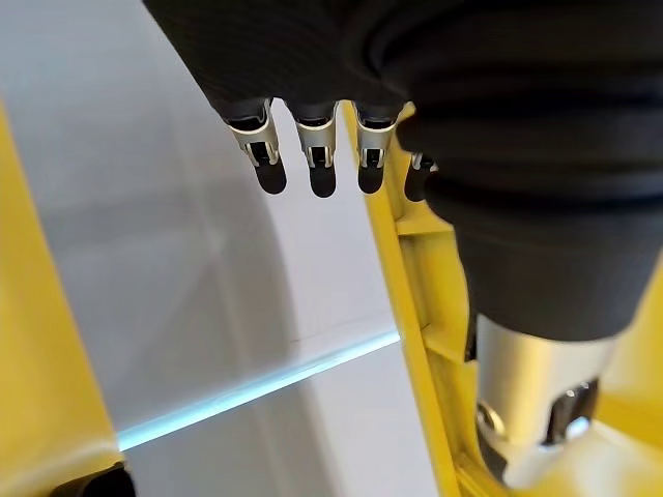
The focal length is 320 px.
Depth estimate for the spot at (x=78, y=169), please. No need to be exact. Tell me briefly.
The z-distance from the camera to the spot at (x=78, y=169) is 0.41 metres.

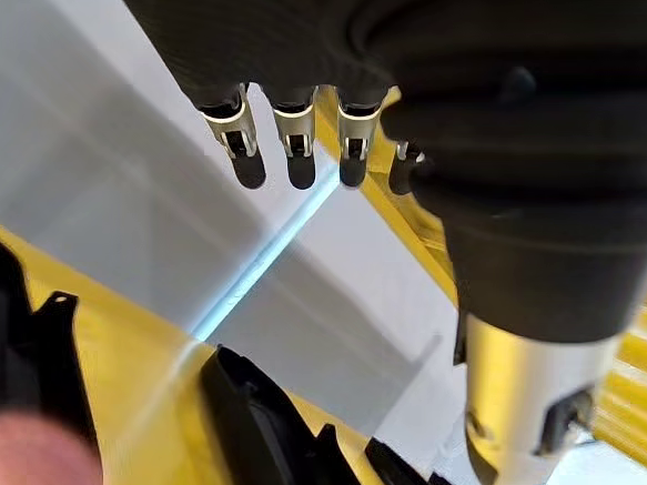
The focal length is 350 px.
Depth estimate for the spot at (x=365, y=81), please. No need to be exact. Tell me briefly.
The z-distance from the camera to the spot at (x=365, y=81) is 0.08 metres.

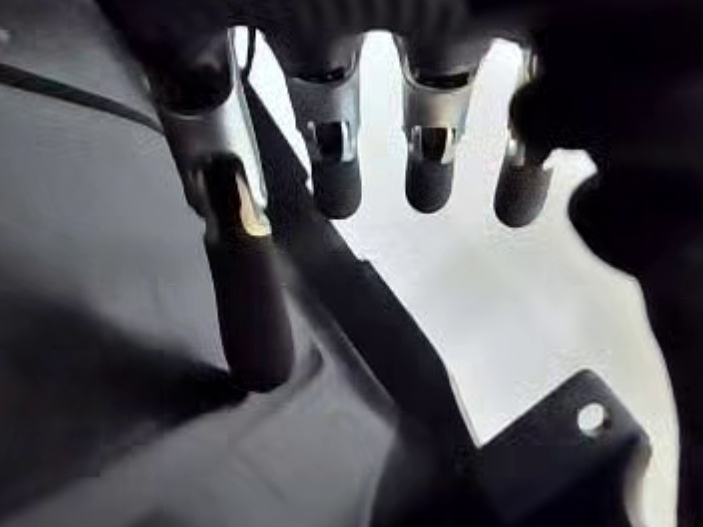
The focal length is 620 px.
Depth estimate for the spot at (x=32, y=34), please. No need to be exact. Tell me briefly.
The z-distance from the camera to the spot at (x=32, y=34) is 0.16 metres.

